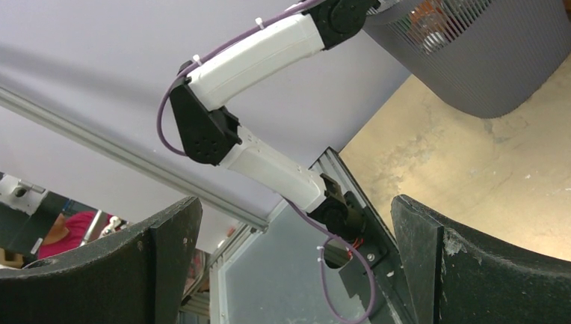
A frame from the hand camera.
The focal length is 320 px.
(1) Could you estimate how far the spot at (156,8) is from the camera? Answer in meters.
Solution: Around 0.660 m.
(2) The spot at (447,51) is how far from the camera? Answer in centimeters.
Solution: Around 45.4 cm.
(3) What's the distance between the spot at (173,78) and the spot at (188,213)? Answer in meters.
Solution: Around 0.671 m.
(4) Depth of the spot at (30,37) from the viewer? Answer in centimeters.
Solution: Around 64.7 cm.
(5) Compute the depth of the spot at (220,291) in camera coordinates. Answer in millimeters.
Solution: Around 987 mm.
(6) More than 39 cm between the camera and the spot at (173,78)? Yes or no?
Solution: Yes.
